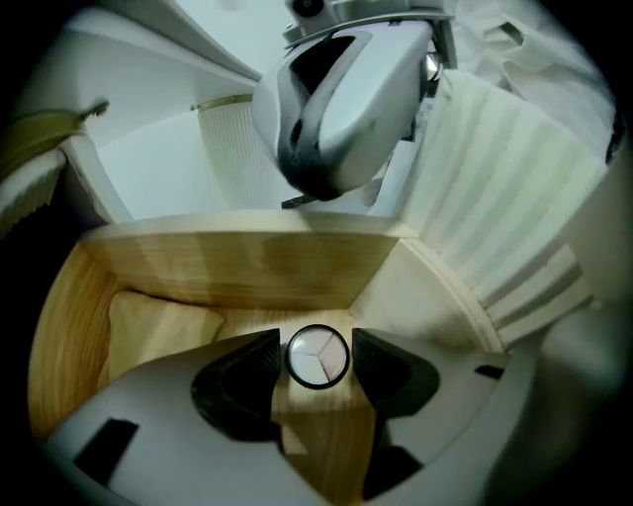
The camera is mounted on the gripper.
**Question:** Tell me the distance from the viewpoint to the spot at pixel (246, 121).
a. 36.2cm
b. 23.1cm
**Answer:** a

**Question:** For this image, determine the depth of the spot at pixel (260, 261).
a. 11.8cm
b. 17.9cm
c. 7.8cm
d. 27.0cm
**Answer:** c

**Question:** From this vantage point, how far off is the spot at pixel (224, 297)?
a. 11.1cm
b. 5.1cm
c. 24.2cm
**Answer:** a

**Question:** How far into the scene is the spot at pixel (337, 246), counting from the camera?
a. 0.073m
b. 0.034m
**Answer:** a

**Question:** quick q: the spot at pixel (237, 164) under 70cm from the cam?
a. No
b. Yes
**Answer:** b

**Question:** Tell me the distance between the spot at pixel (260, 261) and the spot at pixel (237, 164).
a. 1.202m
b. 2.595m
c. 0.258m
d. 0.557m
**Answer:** d

